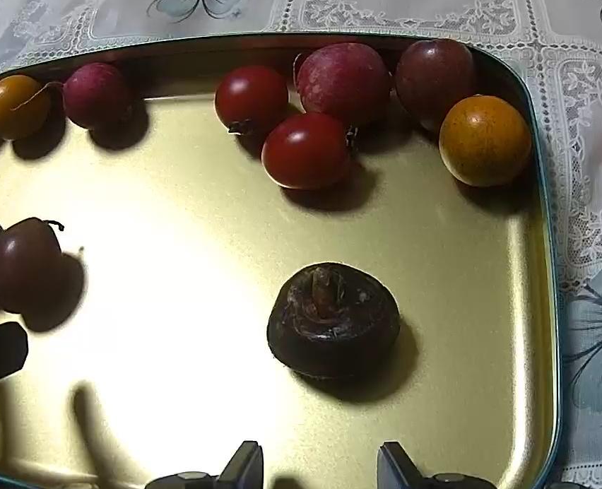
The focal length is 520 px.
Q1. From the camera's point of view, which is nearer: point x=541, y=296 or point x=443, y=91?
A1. point x=541, y=296

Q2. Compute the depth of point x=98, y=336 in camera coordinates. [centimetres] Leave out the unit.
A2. 21.4

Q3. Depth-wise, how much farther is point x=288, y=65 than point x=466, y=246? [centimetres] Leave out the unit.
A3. 4.4

